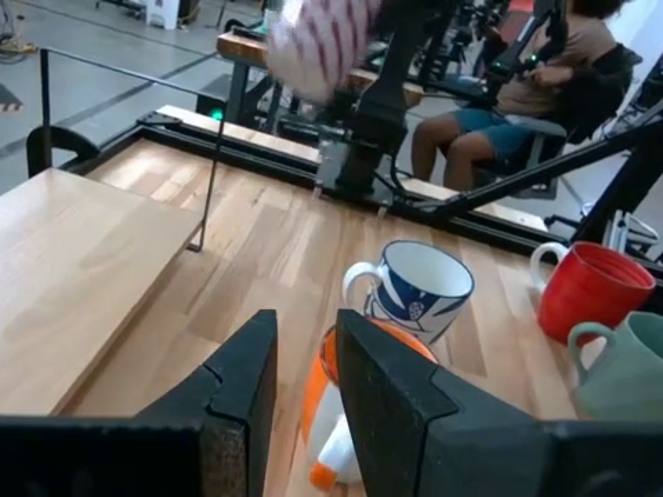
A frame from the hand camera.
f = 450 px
Are my finger tips less than 70 centimeters off from the blue mug at (420, 308)?
a. No
b. Yes
Answer: b
Tell me whether the pale green mug at (644, 384) is left or right of the end effector.
a. right
b. left
Answer: a
In the image, to point at the orange mug at (333, 467), up or down for the end effector?
a. up
b. down
Answer: b
